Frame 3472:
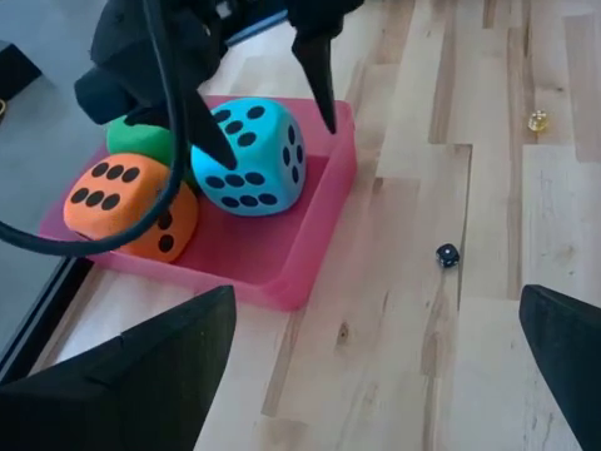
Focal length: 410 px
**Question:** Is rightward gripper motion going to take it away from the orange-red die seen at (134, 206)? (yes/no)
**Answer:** Yes.

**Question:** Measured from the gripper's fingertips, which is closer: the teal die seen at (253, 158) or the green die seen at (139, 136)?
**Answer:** teal die

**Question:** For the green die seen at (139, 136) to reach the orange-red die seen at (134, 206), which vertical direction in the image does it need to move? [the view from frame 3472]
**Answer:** down

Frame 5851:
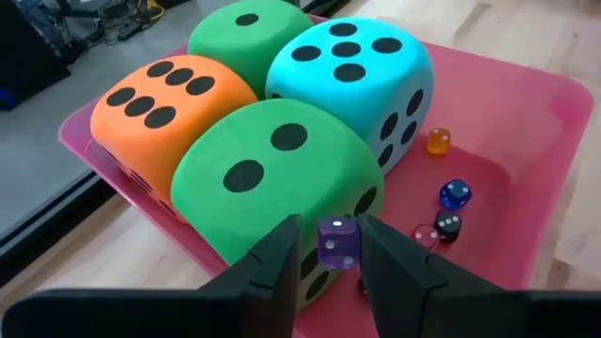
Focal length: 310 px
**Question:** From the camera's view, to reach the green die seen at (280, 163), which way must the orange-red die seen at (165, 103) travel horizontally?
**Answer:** right

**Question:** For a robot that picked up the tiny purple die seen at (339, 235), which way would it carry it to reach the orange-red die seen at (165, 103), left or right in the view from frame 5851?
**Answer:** left

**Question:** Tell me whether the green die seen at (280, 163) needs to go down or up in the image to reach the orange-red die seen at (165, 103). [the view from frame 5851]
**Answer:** up

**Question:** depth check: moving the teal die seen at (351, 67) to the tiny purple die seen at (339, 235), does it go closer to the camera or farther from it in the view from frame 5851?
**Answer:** closer

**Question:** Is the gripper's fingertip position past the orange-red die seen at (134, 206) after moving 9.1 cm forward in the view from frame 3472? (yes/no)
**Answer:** No.

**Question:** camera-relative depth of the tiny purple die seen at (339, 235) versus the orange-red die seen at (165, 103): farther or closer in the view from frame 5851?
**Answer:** closer

